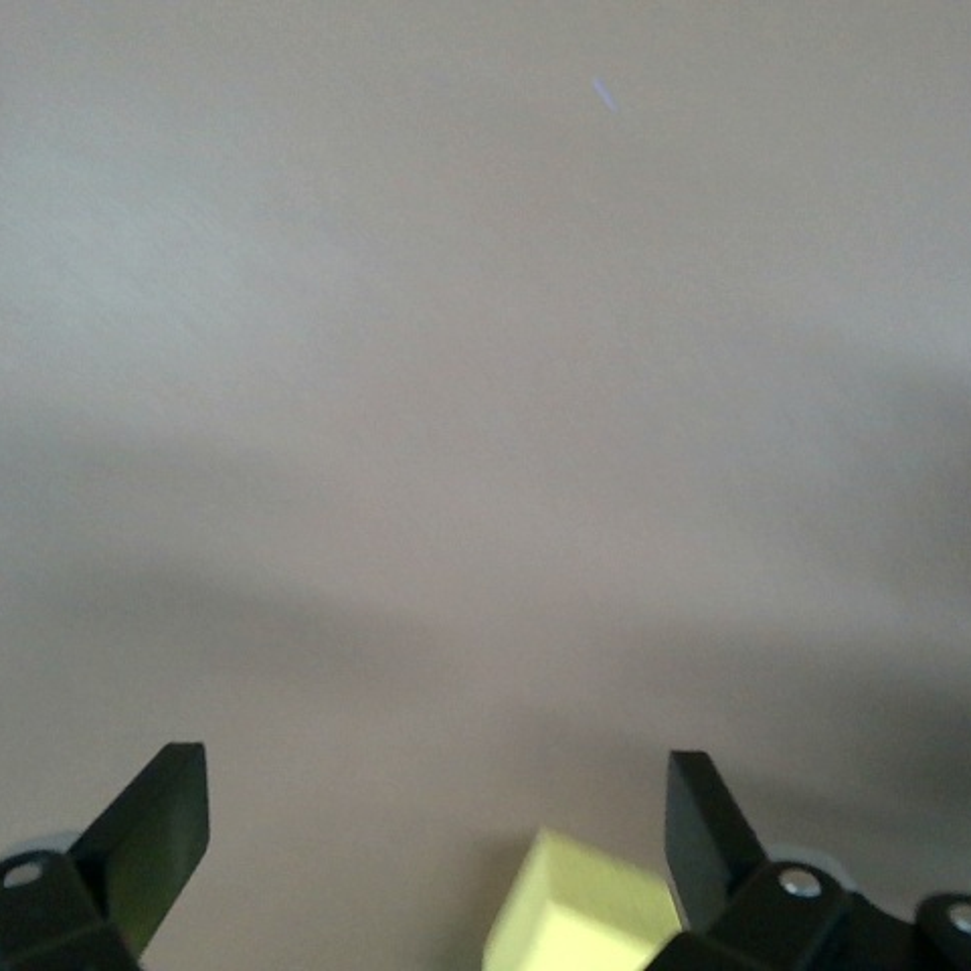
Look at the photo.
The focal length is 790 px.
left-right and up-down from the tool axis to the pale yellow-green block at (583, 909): 4.6 centimetres right, 10.5 centimetres down.
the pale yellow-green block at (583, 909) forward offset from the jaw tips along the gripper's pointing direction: 12.1 centimetres.
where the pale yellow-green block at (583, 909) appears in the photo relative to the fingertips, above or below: Below.
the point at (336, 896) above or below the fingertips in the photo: Below.
